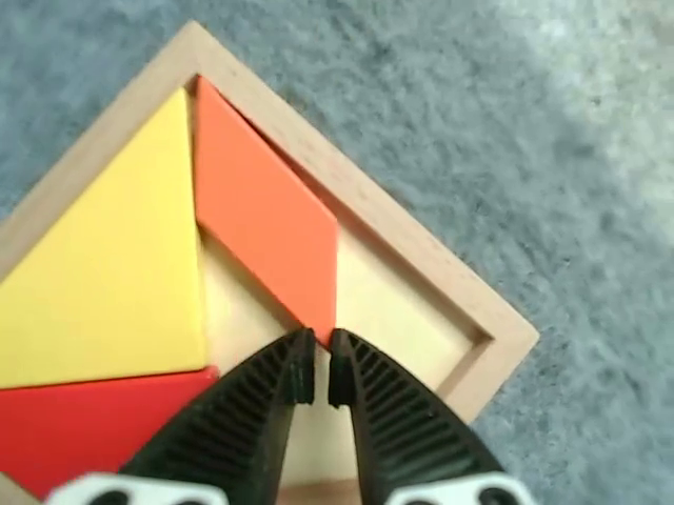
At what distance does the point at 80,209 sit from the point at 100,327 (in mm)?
29

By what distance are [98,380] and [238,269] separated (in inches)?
1.66

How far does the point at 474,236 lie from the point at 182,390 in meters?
0.087

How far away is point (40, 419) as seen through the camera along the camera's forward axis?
11.2 cm

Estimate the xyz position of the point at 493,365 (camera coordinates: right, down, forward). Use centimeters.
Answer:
(3.9, 3.1, 12.9)

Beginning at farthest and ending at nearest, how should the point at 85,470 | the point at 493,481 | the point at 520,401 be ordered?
1. the point at 520,401
2. the point at 85,470
3. the point at 493,481

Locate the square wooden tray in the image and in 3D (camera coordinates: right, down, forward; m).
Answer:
[407, 234], at (0.015, -0.005, 0.125)

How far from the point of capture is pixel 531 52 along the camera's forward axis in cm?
13.5

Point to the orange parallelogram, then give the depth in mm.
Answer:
(262, 205), 118 mm

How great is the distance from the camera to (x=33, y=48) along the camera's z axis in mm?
121

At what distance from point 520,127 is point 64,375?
0.134 metres

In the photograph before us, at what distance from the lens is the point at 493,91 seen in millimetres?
134

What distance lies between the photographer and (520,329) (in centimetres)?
12.9

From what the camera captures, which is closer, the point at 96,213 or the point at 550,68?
the point at 96,213

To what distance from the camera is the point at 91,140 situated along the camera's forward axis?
0.115 meters

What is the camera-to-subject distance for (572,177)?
0.448ft

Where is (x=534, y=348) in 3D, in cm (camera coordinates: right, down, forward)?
(5.3, 2.7, 13.6)

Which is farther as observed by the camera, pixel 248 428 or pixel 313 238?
pixel 313 238

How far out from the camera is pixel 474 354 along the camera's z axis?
130 millimetres
